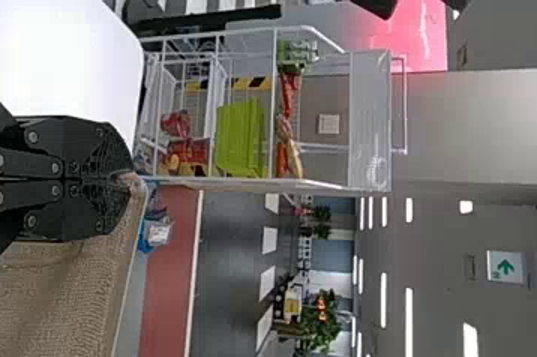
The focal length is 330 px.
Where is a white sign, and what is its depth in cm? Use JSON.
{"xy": [506, 263], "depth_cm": 247.0}
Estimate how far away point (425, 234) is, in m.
4.970
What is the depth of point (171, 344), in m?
2.603
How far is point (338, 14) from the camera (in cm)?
226.0
